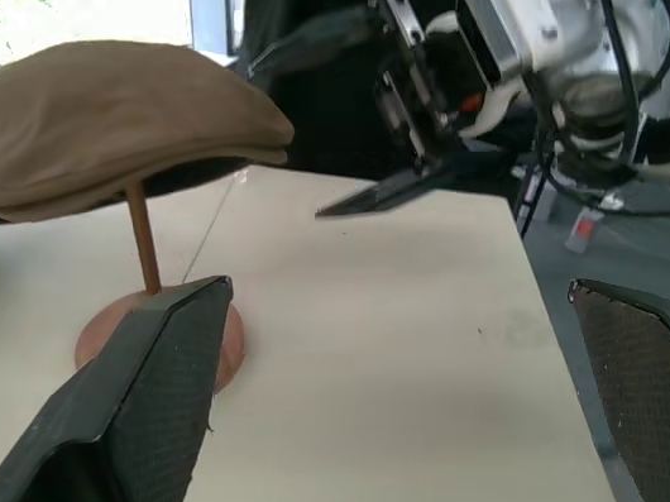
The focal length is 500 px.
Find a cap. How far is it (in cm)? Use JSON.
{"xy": [103, 125], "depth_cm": 26.2}
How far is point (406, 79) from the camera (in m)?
0.292
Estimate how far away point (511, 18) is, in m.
0.260
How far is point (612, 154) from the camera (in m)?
0.348
